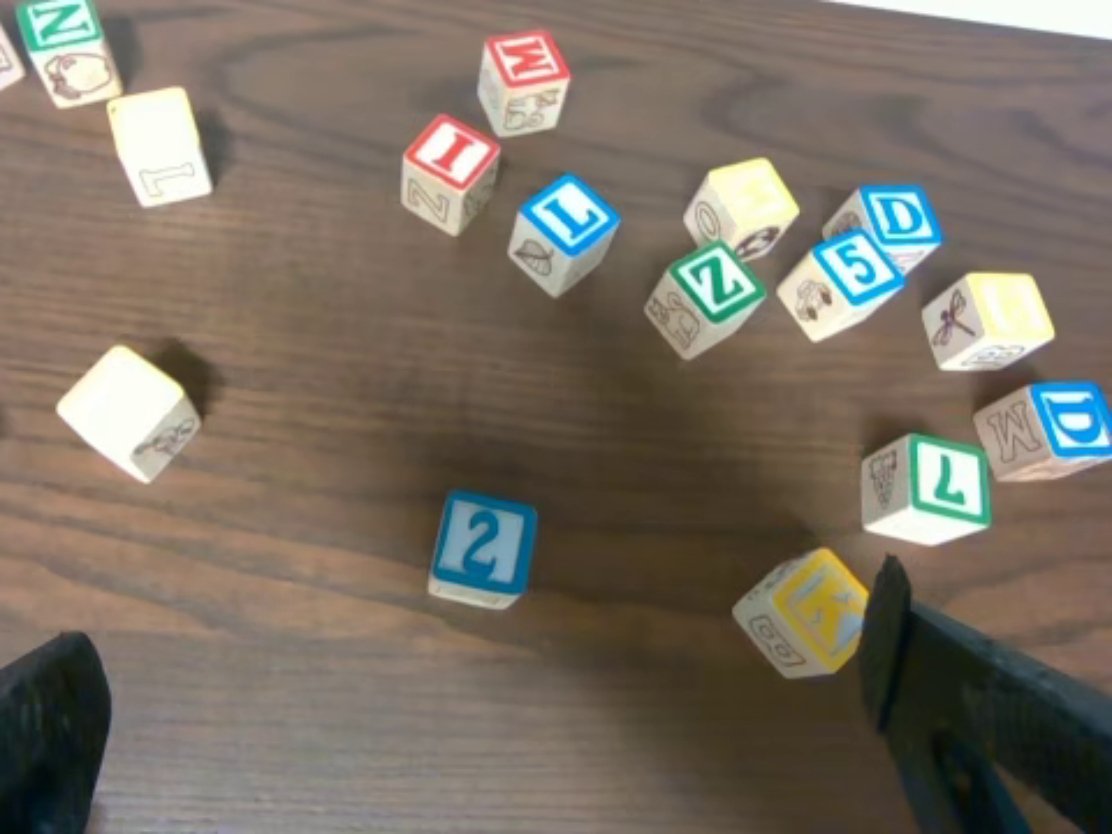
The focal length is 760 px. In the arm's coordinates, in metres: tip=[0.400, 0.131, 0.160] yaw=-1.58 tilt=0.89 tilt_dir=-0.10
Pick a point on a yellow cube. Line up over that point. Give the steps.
Yellow cube: at (802, 608)
Going straight down, the gripper lands at: (417, 743)
Offset right in the picture ≈ 0.123 m
Offset up in the picture ≈ 0.040 m
Picture right, in the arm's axes = (cos(yaw), sin(yaw)) = (cos(-1.58), sin(-1.58)) = (-0.009, -1.000)
Picture up, in the arm's axes = (-sin(yaw), cos(yaw)) = (1.000, -0.009)
Move = offset right × picture right + offset up × picture up = 0.123 × (-0.009, -1.000) + 0.040 × (1.000, -0.009) = (0.039, -0.123) m
Target = tip + move = (0.400, 0.131) + (0.039, -0.123) = (0.439, 0.008) m
Distance to move = √(0.039² + (-0.123)²) = 0.129 m
Lined up to begin with (within 0.02 m)? 0.129 ≥ 0.02, so no
